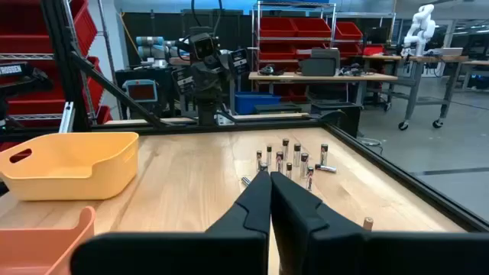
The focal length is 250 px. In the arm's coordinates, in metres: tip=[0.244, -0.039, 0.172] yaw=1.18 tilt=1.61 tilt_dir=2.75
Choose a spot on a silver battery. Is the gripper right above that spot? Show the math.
Silver battery: at (304, 156)
Where the gripper would land: below the picture
Offset right in the picture ~ 0.098 m
Offset up in the picture ~ 0.341 m
Picture right, in the arm's axes = (cos(yaw), sin(yaw)) = (cos(1.18), sin(1.18)) = (0.381, 0.925)
Picture up, in the arm's axes = (-sin(yaw), cos(yaw)) = (-0.925, 0.381)
Move = offset right * picture right + offset up * picture up = 0.098 * (0.381, 0.925) + 0.341 * (-0.925, 0.381) = (-0.278, 0.221) m
New position = tip + move = (0.244, -0.039) + (-0.278, 0.221) = (-0.034, 0.182) m
Distance to move = sqrt((-0.278)**2 + 0.221**2) = 0.355 m
Lined up (within 0.02 m)? 0.355 >= 0.02, so no
